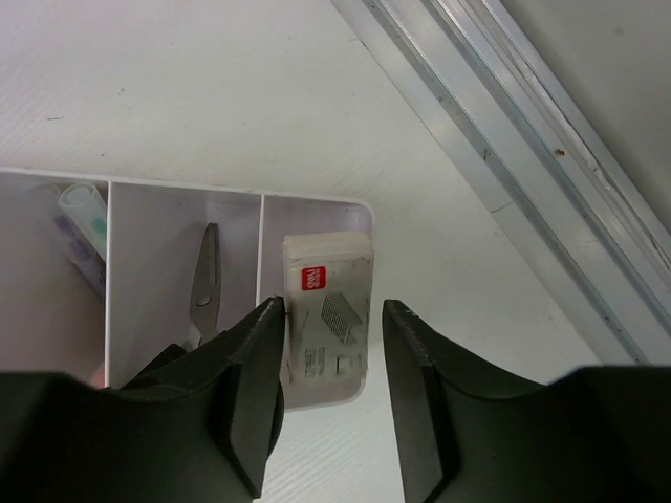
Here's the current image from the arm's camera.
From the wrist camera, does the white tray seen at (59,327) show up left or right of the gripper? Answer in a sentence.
Relative to the end effector, the white tray seen at (59,327) falls on the left.
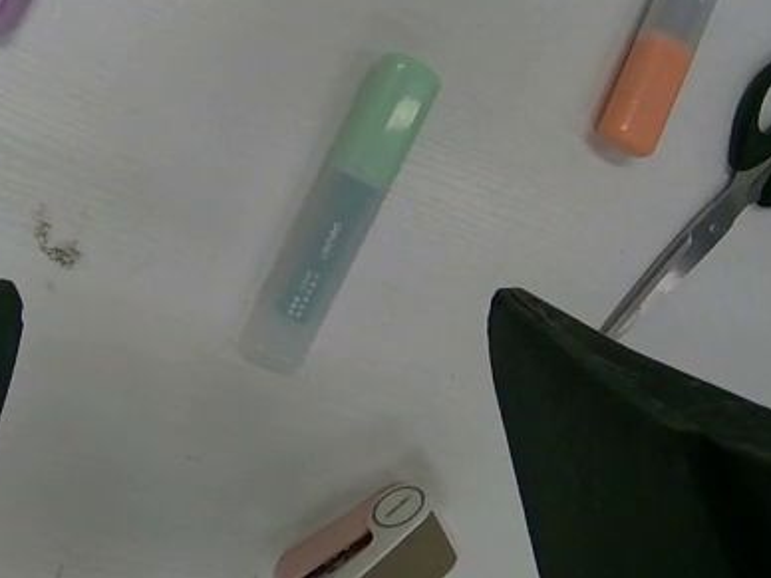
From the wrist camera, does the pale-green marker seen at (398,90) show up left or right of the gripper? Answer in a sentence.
Relative to the end effector, the pale-green marker seen at (398,90) falls on the right.
